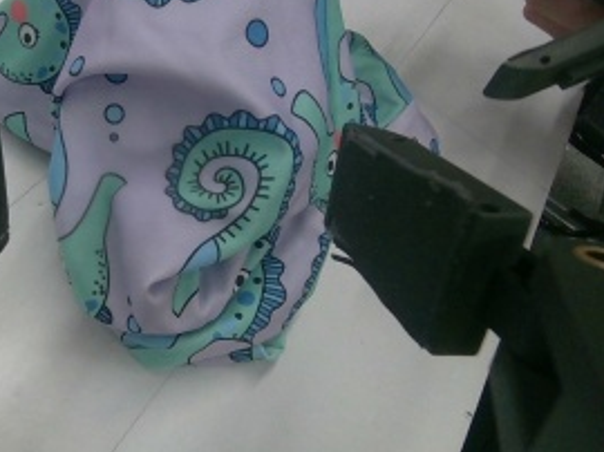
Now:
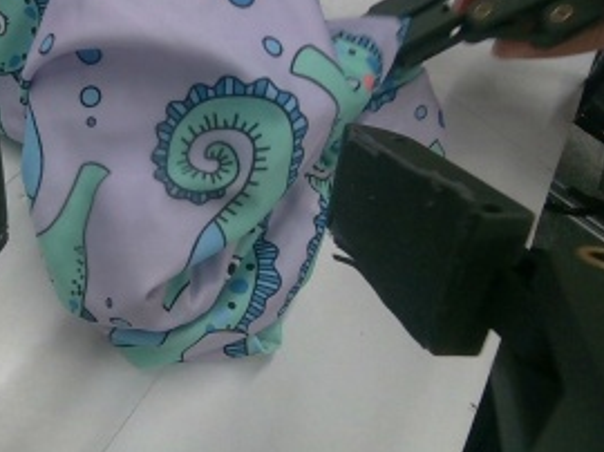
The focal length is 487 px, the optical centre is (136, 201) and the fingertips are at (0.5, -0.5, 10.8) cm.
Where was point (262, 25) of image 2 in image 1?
[272, 66]
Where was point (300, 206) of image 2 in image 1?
[307, 226]
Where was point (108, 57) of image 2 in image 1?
[133, 78]
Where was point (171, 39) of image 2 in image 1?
[191, 72]
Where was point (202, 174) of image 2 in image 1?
[209, 194]
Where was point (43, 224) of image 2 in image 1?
[65, 230]
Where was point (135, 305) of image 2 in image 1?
[145, 307]
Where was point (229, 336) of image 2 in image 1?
[235, 344]
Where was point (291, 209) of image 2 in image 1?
[298, 228]
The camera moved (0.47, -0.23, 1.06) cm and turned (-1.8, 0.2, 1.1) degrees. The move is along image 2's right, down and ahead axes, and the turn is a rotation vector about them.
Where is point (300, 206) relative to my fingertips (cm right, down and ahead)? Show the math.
In image 1: (307, 226)
Lens distortion: small
Without the rotation = (307, 226) rotated by (1.8, -0.2, -1.1) degrees = (305, 207)
Parallax in x = 305 - 300 = 5 px, too small to triangulate
Depth by eye ≈ 17.0 cm
Right of the camera = (x - centre x) · depth / focal length = (300 - 136) · 17.0 / 487 = 5.7 cm
Down from the camera = (y - centre y) · depth / focal length = (206 - 201) · 17.0 / 487 = 0.2 cm
From the fingertips = (right, down, depth) - fingertips = (5.7, 0.2, 17.0) - (0.5, -0.5, 10.8) = (5.2, 0.7, 6.2) cm
Between the fingers? no
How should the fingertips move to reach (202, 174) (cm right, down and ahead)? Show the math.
In image 1: (209, 194)
Lens distortion: small, but the point shifts too little to triangulate reliably
Depth by eye ≈ 13.6 cm
Right of the camera = (x - centre x) · depth / focal length = (202 - 136) · 13.6 / 487 = 1.8 cm
Down from the camera = (y - centre y) · depth / focal length = (174 - 201) · 13.6 / 487 = -0.8 cm
From the fingertips = (right, down, depth) - fingertips = (1.8, -0.8, 13.6) - (0.5, -0.5, 10.8) = (1.3, -0.3, 2.8) cm
Between the fingers? no
